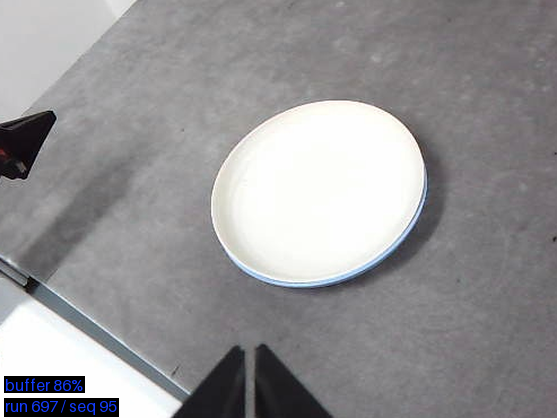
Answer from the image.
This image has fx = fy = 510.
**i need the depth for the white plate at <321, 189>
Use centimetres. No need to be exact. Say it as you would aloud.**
forty-nine centimetres

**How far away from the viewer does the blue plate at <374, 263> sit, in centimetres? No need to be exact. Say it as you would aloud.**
forty-one centimetres

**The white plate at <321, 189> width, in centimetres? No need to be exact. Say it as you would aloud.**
twenty centimetres

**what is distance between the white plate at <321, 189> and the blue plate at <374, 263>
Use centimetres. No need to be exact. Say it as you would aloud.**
eleven centimetres

